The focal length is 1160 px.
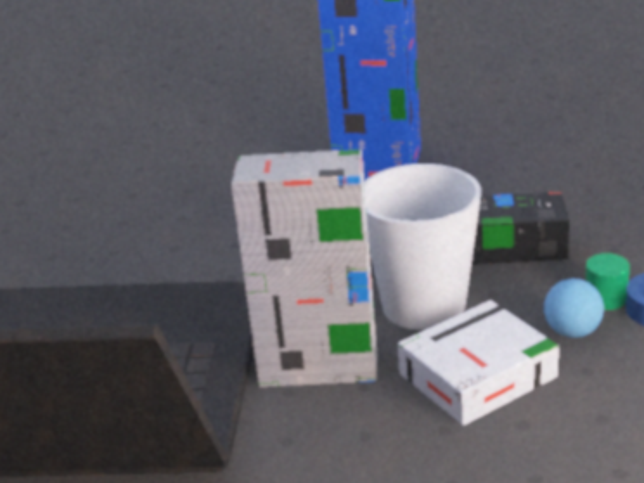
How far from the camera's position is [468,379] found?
0.771m

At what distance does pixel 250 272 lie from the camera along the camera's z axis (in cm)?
78.1

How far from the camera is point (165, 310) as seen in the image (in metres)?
0.905

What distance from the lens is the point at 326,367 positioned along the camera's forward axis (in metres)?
0.819

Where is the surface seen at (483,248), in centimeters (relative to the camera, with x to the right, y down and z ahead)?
(13.2, 0.6, 93.7)

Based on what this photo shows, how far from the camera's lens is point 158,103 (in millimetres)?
1289

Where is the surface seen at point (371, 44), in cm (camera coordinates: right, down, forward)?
(4.3, -17.3, 101.1)

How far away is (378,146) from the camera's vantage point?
1061mm

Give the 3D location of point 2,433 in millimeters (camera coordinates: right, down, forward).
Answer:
(-190, 115, 705)

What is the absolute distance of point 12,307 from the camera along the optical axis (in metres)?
0.929

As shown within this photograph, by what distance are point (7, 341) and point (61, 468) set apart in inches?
7.58

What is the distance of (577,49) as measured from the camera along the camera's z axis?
52.34 inches

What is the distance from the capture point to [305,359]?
2.677ft

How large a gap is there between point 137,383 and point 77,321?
0.284 meters
